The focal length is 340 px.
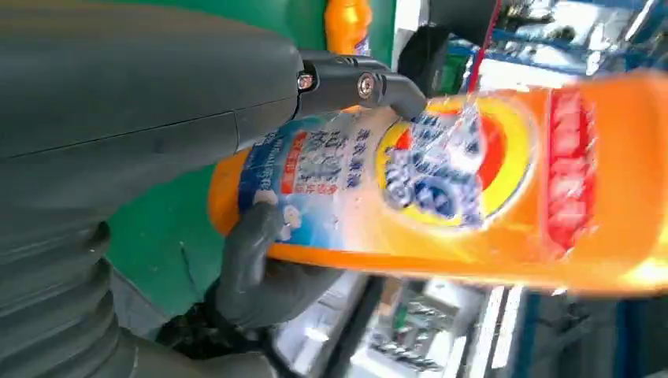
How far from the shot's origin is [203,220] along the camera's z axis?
0.428 meters

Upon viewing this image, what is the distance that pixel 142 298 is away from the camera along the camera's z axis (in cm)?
37.0
